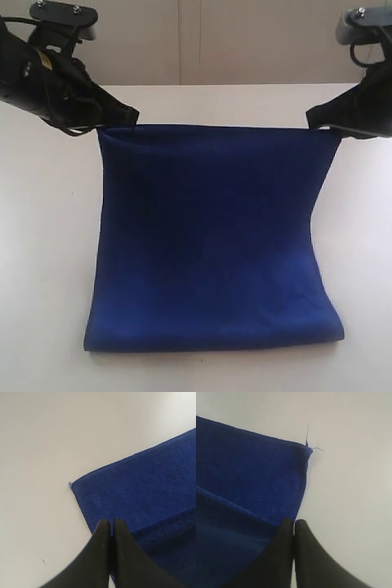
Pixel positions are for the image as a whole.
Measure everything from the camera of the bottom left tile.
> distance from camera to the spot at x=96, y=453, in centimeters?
Roughly 32.5 cm from the viewpoint.
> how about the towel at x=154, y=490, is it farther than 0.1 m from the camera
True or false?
True.
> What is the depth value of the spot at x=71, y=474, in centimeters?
About 31.5 cm from the camera.
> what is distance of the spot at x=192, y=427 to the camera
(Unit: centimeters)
The depth is 33.1 cm.
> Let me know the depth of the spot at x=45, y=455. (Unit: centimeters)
Somewhere near 33.1 cm.
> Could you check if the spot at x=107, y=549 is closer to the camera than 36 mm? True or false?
False.
